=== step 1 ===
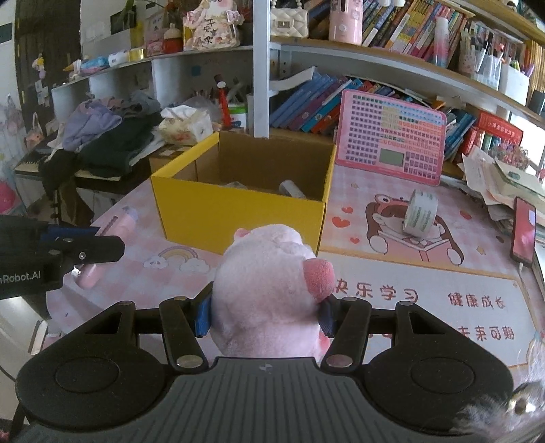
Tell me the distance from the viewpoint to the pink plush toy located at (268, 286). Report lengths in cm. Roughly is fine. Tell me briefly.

That's 10 centimetres.

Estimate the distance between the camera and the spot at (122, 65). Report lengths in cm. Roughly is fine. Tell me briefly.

About 71 centimetres.

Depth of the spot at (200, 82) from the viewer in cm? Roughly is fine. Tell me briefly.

Roughly 91 centimetres.

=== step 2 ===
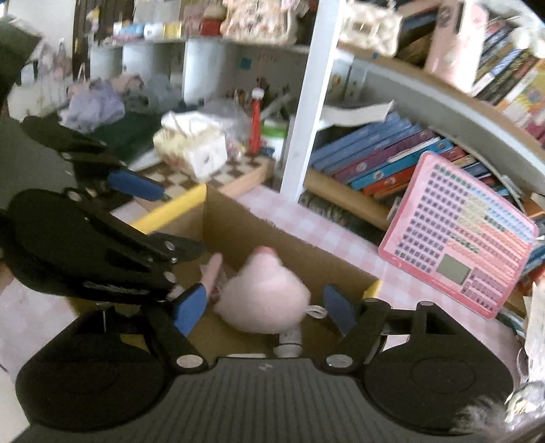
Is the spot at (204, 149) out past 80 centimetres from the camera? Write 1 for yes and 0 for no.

0

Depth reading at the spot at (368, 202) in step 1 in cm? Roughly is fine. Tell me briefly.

It's about 50 centimetres away.

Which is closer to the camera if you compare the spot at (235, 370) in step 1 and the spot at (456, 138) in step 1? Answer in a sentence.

The spot at (235, 370) in step 1 is closer to the camera.

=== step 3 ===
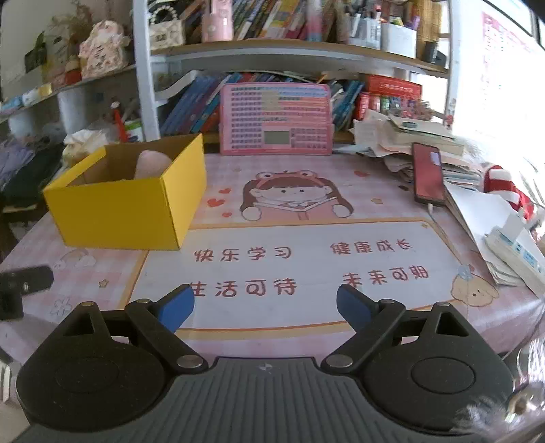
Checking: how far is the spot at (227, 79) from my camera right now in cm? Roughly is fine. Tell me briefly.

The camera is 66 centimetres from the spot at (227, 79).

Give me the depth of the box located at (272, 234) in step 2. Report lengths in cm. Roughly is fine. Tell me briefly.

28 centimetres, roughly.

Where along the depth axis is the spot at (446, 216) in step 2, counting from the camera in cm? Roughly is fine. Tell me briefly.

Close to 37 centimetres.

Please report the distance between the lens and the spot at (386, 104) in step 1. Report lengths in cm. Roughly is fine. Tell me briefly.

Looks like 57 centimetres.

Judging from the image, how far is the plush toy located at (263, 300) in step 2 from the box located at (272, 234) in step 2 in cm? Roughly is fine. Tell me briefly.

Somewhere around 8 centimetres.

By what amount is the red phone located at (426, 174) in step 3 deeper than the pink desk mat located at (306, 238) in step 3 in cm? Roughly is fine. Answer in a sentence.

The red phone located at (426, 174) in step 3 sits 8 centimetres further back.

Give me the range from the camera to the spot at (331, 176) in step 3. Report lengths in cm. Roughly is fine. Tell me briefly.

Its depth is about 57 centimetres.

